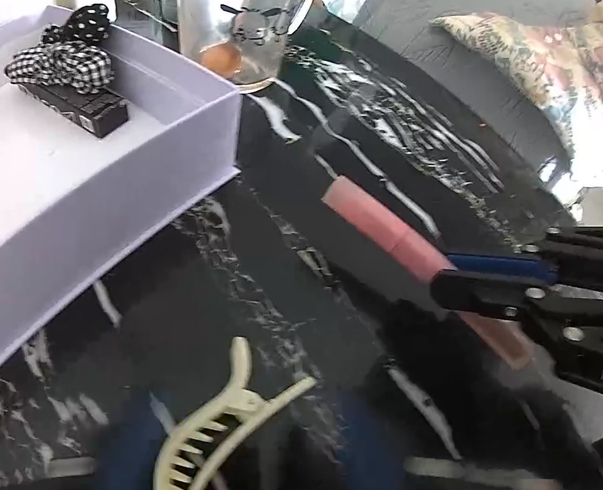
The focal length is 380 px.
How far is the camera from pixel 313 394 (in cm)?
15.4

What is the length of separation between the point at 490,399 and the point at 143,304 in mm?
182

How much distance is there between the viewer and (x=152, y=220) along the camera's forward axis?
0.174 m

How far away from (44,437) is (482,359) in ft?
0.715

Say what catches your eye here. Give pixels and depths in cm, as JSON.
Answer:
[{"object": "open white box", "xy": [124, 247], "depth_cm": 16.7}, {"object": "black marble table", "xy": [309, 222], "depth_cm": 20.4}]

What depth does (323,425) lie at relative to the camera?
0.483ft

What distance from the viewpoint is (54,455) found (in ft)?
0.364

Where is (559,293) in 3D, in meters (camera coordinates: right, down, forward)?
(0.108, 0.015, 0.129)

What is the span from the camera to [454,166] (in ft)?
0.881

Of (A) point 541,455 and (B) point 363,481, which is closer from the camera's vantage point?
(B) point 363,481

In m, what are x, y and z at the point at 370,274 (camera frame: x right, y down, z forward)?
(0.036, 0.015, 0.195)

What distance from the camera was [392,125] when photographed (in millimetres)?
277

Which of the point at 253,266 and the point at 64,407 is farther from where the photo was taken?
the point at 253,266

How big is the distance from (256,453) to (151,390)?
5.1 cm

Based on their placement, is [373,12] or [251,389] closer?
[251,389]

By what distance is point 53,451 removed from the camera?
11.2 centimetres

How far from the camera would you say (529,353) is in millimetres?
160

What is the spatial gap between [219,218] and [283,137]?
0.079 m
